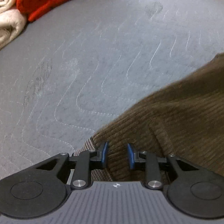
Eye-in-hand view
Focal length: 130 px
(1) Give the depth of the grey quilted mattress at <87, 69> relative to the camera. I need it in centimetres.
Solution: I'd estimate 26 cm.
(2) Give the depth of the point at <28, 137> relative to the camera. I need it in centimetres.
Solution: I'd estimate 23 cm.
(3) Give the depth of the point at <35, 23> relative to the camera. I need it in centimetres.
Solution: I'd estimate 45 cm.
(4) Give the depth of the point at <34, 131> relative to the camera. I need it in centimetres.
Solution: I'd estimate 23 cm.
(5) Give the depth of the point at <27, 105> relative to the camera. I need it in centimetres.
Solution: I'd estimate 26 cm.
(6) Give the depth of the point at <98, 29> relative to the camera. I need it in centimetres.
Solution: I'd estimate 30 cm.
